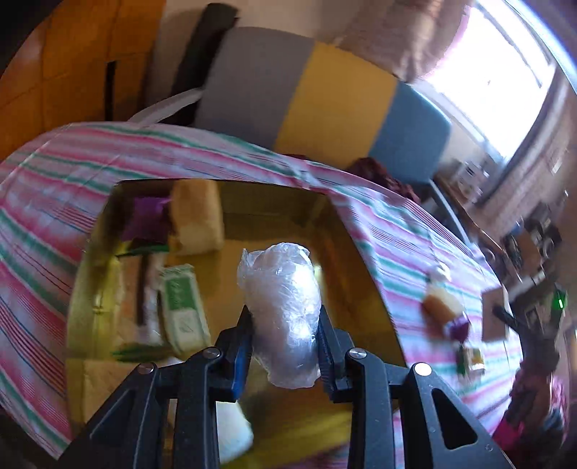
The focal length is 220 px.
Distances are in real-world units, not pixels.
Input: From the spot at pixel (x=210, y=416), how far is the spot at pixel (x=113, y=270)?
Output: 21.1 cm
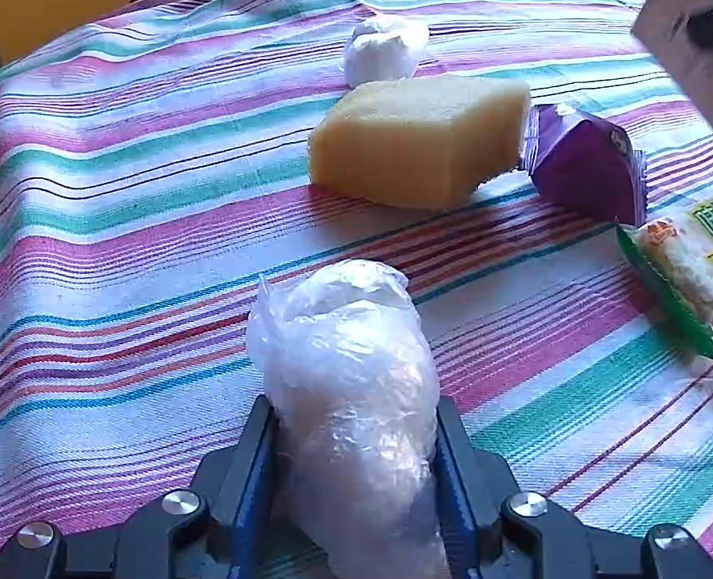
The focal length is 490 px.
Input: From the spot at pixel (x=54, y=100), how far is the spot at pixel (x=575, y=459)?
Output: 30.2 cm
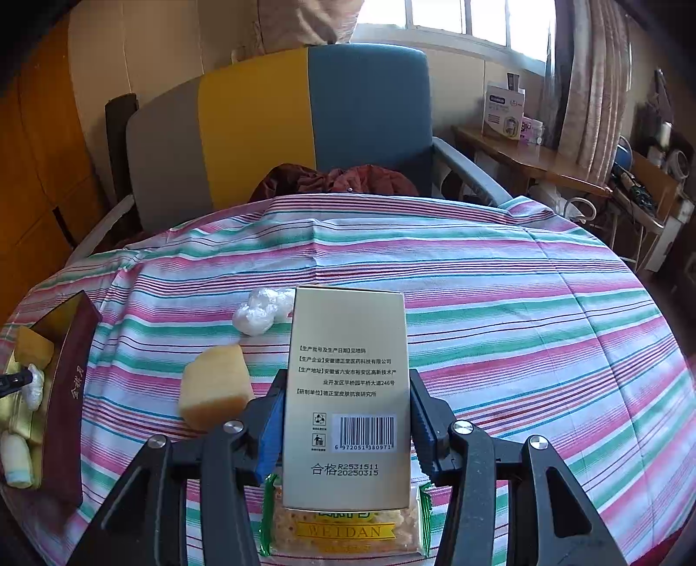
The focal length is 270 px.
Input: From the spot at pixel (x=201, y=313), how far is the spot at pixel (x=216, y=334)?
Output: 4.1 cm
